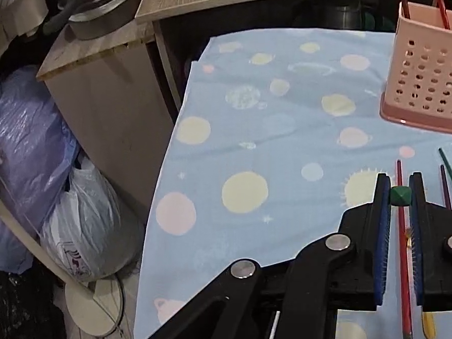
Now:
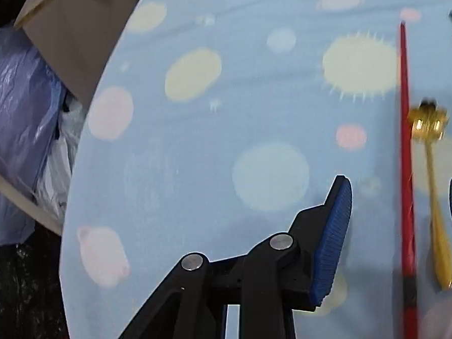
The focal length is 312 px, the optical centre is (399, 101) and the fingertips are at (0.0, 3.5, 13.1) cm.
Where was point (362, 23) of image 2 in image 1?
[371, 160]
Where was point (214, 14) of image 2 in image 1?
[255, 142]
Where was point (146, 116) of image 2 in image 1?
[208, 220]
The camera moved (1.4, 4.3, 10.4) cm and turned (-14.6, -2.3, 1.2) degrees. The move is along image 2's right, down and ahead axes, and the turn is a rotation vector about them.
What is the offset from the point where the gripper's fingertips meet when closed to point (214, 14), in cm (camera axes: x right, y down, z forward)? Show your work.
Match in image 1: (255, 142)
Lens distortion: too large to triangulate
Depth by eye ≈ 24.8 cm
Right of the camera ≈ -17.3 cm
Down from the camera ≈ -8.1 cm
Offset = (right, down, depth) - fingertips = (-17.3, -8.1, 24.8) - (0.0, 3.5, 13.1) = (-17.3, -11.6, 11.7) cm
Between the fingers? no
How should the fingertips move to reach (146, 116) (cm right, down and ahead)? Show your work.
Match in image 1: (208, 220)
Lens distortion: too large to triangulate
Depth by eye ≈ 17.7 cm
Right of the camera ≈ -19.1 cm
Down from the camera ≈ 1.1 cm
Offset = (right, down, depth) - fingertips = (-19.1, 1.1, 17.7) - (0.0, 3.5, 13.1) = (-19.1, -2.4, 4.6) cm
Between the fingers? no
